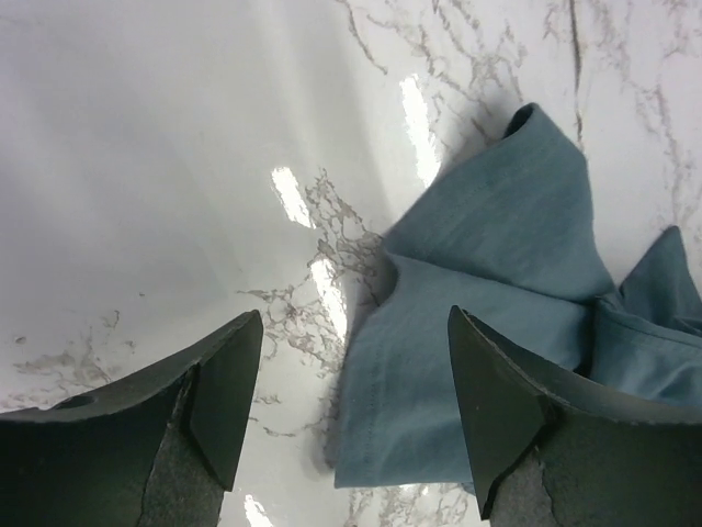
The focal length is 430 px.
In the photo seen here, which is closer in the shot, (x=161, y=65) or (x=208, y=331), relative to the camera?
(x=161, y=65)

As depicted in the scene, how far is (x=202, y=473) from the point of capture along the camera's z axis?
0.093m

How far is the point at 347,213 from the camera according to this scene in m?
0.176

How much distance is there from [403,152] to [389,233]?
0.035 metres

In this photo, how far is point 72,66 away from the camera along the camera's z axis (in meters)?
0.119

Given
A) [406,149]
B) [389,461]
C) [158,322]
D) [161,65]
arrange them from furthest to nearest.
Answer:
[389,461]
[406,149]
[158,322]
[161,65]

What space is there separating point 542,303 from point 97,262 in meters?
0.200

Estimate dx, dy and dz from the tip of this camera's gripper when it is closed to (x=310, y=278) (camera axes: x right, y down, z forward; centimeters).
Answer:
(-1.7, -1.3, 2.7)

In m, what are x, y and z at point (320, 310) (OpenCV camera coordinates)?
(-0.015, 0.019, 0.183)

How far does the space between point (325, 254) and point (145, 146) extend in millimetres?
76

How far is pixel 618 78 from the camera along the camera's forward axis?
0.235 m

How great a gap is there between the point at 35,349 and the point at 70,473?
0.103 metres

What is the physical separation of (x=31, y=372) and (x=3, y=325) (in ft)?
0.058

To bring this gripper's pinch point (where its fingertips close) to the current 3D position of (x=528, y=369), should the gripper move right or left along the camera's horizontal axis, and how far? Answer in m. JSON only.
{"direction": "right", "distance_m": 0.038}

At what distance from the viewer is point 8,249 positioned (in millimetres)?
124

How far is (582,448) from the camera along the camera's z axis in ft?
0.198

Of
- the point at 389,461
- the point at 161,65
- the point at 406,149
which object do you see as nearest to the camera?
the point at 161,65

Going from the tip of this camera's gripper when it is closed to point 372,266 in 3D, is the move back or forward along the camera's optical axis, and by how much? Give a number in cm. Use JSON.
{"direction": "forward", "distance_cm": 4.0}

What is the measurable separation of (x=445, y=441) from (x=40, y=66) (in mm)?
222

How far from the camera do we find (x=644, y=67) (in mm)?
244

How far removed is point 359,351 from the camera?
0.195 m

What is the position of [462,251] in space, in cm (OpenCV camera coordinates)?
(4.9, -0.6, 20.1)

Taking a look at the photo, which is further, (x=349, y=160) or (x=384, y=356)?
(x=384, y=356)

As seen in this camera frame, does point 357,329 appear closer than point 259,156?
No

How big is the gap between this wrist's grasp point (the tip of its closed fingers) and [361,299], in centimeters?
4.3

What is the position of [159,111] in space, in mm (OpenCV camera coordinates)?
(-61, -48, 133)

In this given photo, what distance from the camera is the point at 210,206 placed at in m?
0.148
